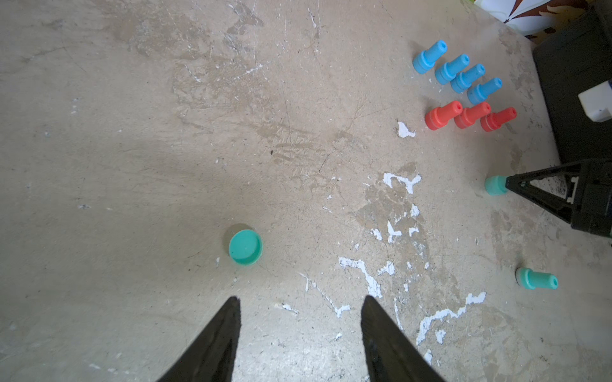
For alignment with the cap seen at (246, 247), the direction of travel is left.
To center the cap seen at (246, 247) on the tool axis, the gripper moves 47 millimeters left and 32 millimeters down.
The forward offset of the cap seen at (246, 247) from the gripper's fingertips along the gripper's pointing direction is 73 millimeters.
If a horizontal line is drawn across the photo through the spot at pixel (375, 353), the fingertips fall above it.
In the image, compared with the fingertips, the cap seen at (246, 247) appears higher.
